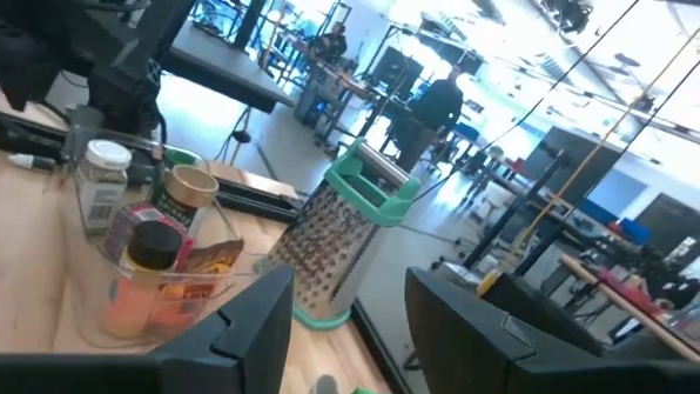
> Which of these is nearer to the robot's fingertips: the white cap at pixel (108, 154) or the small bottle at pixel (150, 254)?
the small bottle
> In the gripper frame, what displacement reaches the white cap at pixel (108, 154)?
247 mm left / 31 mm down / 320 mm forward
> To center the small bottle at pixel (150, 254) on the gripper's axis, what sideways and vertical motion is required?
158 mm left / 93 mm down
